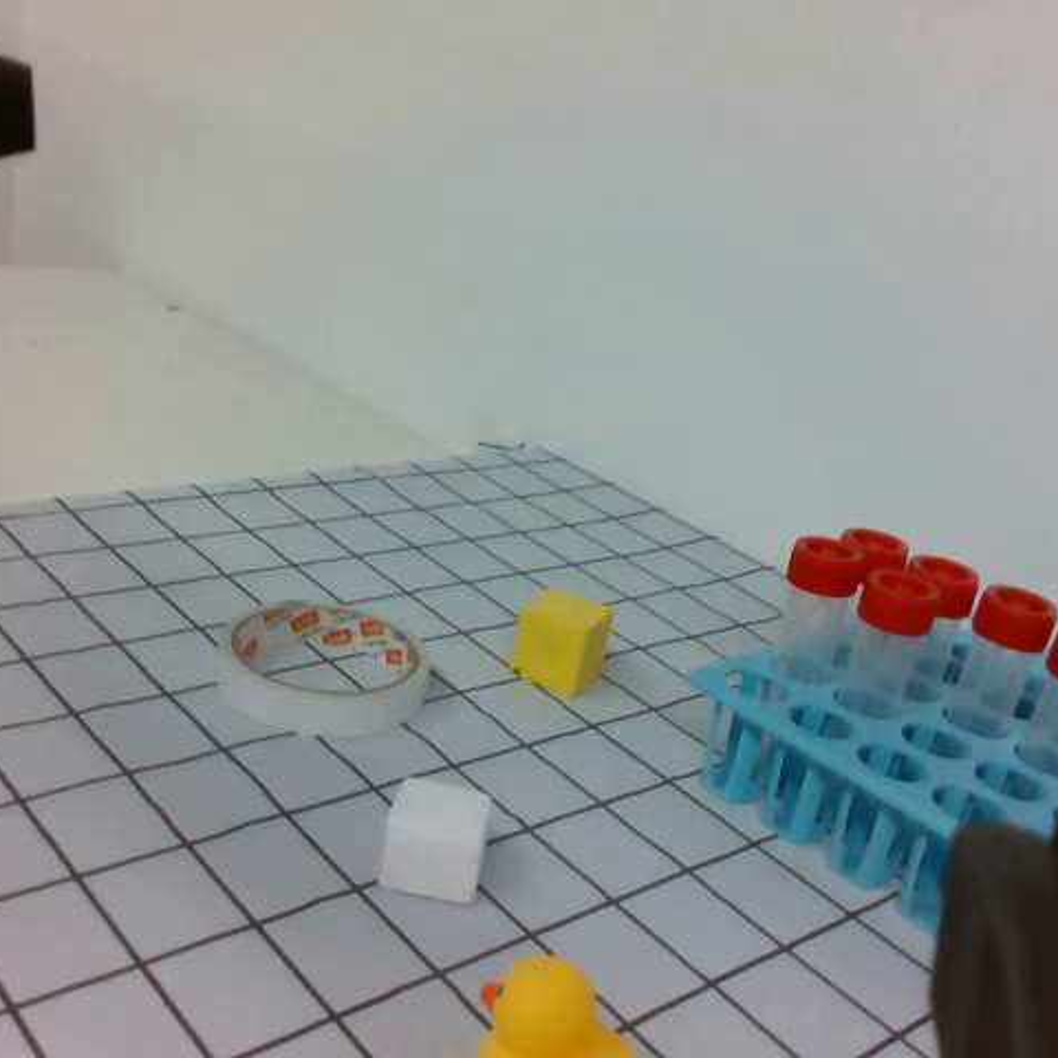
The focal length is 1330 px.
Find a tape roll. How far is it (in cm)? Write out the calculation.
Location: (272, 673)
Edge pixels: (221, 656), (429, 682)
Size in pixels = sqrt((429 - 221)^2 + (682 - 656)^2) = 210 px
Physical size ≈ 8.9 cm
Distance = focal length * physical size / size in pixels = 1330 * 8.9 / 210 = 56.4 cm
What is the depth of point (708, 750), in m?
0.564
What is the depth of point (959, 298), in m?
0.710
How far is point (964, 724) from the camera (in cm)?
53.7
